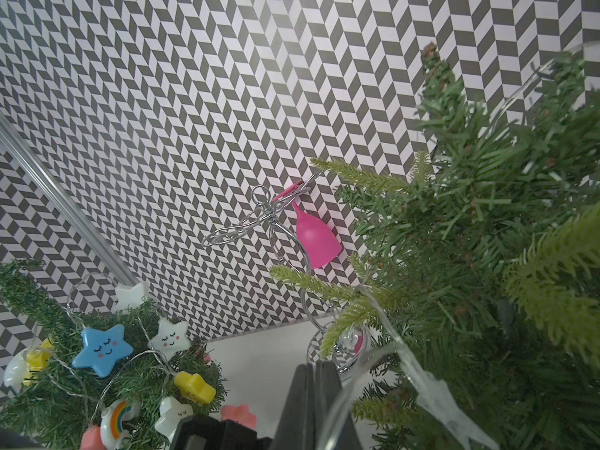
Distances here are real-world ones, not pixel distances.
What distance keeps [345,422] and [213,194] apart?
0.590m

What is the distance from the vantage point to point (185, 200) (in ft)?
2.042

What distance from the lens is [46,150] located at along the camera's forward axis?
643mm

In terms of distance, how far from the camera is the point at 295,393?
74 millimetres

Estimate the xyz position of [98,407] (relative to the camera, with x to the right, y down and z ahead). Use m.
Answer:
(-0.235, 0.198, 0.278)

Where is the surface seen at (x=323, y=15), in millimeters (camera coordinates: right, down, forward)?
(36, -307, 402)

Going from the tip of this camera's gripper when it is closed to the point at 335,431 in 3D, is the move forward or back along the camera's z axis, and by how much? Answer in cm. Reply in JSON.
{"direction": "back", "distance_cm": 3.4}

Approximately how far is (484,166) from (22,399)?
488 millimetres

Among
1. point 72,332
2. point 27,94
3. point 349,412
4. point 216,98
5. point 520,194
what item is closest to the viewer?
point 349,412

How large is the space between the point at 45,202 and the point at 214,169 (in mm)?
581

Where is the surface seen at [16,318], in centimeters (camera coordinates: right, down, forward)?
(-71.4, 21.9, 59.5)

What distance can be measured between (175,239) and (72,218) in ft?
1.155

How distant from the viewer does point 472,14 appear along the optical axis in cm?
36.6

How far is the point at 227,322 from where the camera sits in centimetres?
80.6

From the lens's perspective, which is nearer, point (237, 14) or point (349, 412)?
point (349, 412)

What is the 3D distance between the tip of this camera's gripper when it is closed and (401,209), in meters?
0.110

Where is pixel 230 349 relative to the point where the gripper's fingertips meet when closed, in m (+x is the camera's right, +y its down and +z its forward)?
(-0.198, 0.287, 0.624)

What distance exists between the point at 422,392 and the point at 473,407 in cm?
9.7

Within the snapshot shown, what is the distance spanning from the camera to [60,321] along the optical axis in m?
0.300

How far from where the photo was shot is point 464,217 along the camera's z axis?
0.459ft

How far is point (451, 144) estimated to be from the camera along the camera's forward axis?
13.3 cm

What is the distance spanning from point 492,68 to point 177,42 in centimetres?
52.4

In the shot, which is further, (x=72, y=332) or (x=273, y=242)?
(x=273, y=242)

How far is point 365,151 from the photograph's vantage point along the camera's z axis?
18.80 inches

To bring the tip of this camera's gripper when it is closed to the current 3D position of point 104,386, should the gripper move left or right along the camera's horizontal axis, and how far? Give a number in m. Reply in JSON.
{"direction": "left", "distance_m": 0.248}

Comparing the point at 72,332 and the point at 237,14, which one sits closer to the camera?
the point at 72,332

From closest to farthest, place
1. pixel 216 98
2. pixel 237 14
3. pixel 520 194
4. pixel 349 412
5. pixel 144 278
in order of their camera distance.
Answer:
1. pixel 349 412
2. pixel 520 194
3. pixel 237 14
4. pixel 216 98
5. pixel 144 278
